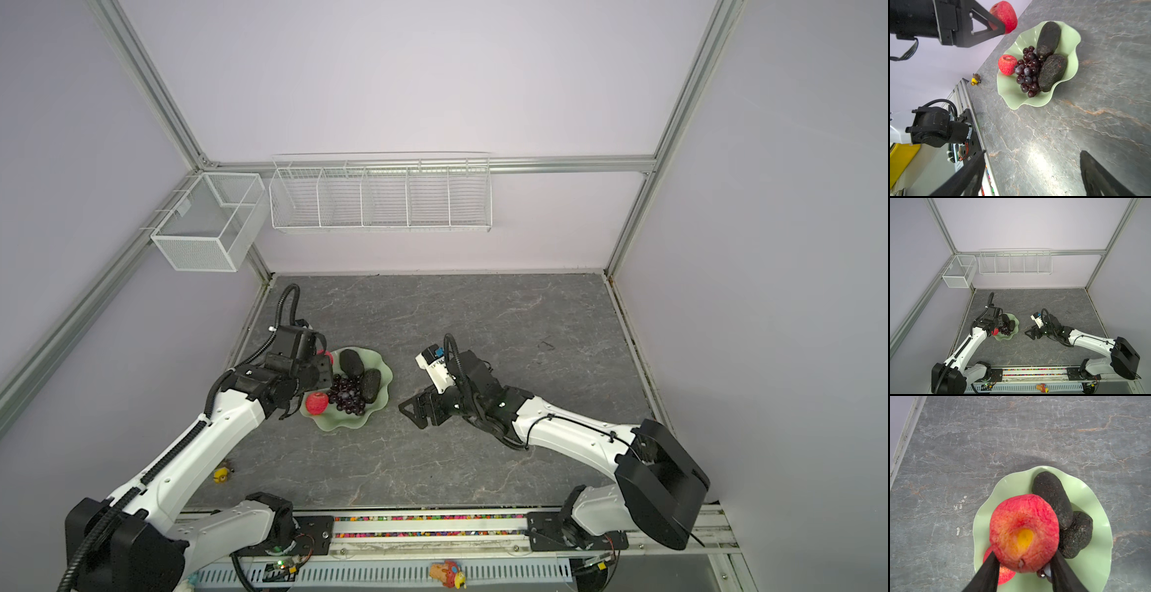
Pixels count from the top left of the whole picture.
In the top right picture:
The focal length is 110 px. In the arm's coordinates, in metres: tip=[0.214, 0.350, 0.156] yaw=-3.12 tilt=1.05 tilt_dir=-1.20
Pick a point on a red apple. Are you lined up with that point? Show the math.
Red apple: pixel (1007, 64)
Going straight down, the gripper lands at: (1071, 156)
Offset right in the picture ≈ -0.110 m
Offset up in the picture ≈ 0.200 m
Picture right, in the arm's axes = (cos(yaw), sin(yaw)) = (cos(-3.12), sin(-3.12)) = (-1.000, -0.022)
Picture up, in the arm's axes = (-sin(yaw), cos(yaw)) = (0.022, -1.000)
Move = offset right × picture right + offset up × picture up = -0.110 × (-1.000, -0.022) + 0.200 × (0.022, -1.000) = (0.114, -0.198) m
Goal = tip + move = (0.214, 0.350) + (0.114, -0.198) = (0.328, 0.152) m
Length of the move = √(0.114² + (-0.198)²) = 0.228 m
Lined up (within 0.02 m)? 0.228 ≥ 0.02, so no
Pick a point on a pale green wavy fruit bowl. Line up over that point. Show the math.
Pale green wavy fruit bowl: pixel (1070, 35)
Going straight down, the gripper lands at: (1071, 156)
Offset right in the picture ≈ 0.051 m
Offset up in the picture ≈ 0.217 m
Picture right, in the arm's axes = (cos(yaw), sin(yaw)) = (cos(-3.12), sin(-3.12)) = (-1.000, -0.022)
Picture up, in the arm's axes = (-sin(yaw), cos(yaw)) = (0.022, -1.000)
Move = offset right × picture right + offset up × picture up = 0.051 × (-1.000, -0.022) + 0.217 × (0.022, -1.000) = (-0.046, -0.218) m
Goal = tip + move = (0.214, 0.350) + (-0.046, -0.218) = (0.168, 0.132) m
Length of the move = √((-0.046)² + (-0.218)²) = 0.223 m
Lined up to begin with (within 0.02 m)? 0.223 ≥ 0.02, so no
